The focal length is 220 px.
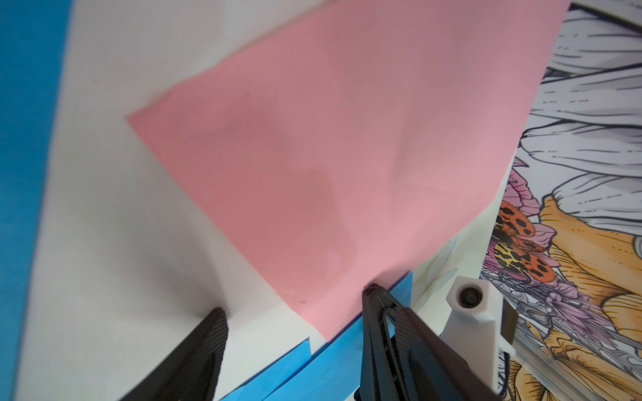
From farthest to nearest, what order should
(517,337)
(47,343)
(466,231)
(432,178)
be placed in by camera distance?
(517,337), (466,231), (432,178), (47,343)

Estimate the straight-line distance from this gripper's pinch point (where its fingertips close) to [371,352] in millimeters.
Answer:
81

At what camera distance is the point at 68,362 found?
2.72 inches

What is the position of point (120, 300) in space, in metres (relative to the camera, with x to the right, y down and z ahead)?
(-0.060, 0.031, 0.070)

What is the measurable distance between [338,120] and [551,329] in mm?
549

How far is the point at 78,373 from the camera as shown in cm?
7.2

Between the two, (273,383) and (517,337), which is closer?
(273,383)

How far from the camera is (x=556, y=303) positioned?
1.060 feet

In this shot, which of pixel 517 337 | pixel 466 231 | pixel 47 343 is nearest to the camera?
pixel 47 343

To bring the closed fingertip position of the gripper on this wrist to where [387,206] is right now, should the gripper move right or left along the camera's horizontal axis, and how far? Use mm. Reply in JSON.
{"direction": "right", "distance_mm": 40}

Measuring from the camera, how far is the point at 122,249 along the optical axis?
64 millimetres

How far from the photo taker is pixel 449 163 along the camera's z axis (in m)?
0.14

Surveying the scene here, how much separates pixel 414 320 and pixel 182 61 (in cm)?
10.4

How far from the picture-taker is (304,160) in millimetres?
81

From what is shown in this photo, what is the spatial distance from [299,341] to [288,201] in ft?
0.34

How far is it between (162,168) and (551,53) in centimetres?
23.4

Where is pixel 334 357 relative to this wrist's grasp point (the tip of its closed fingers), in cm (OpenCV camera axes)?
(1.6, 7.8, 9.3)

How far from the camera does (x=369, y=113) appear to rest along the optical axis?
3.42 inches

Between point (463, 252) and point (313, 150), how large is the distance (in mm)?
268

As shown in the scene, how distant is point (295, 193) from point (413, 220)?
9.7 centimetres

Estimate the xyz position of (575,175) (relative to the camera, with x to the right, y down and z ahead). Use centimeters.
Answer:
(22.3, -1.4, 19.2)

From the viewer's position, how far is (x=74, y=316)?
65mm

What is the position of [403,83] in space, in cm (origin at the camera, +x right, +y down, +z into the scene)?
(3.5, -4.1, 8.9)

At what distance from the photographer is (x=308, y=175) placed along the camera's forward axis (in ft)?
0.28

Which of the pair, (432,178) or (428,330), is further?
(432,178)

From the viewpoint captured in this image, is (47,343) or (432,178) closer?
(47,343)

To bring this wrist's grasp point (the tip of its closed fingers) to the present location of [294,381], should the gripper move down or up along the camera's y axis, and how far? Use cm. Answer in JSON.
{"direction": "down", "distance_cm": 7.9}
